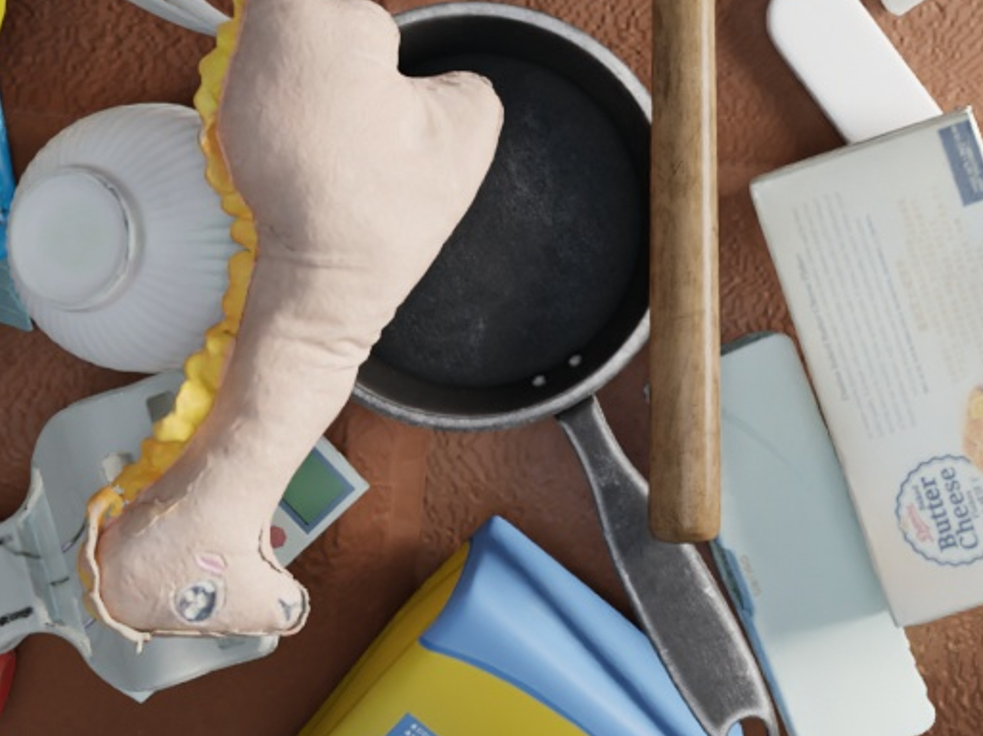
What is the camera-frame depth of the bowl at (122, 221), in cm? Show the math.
Edge pixels: (127, 104), (127, 373)
Actual span parallel to the image plane ≈ 11.3 cm
Span in the image = 373 - 104 = 269 px
Focal length ≈ 1760 px
Distance = focal length · actual span / span in the image = 1760 · 11.3 / 269 = 73.9 cm
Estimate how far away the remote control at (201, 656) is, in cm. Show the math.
Edge pixels: (121, 692), (364, 480)
Actual span parallel to the image plane ≈ 14.5 cm
Span in the image = √((364 - 121)² + (692 - 480)²) = 322 px
Distance = focal length · actual span / span in the image = 1760 · 14.5 / 322 = 79.3 cm
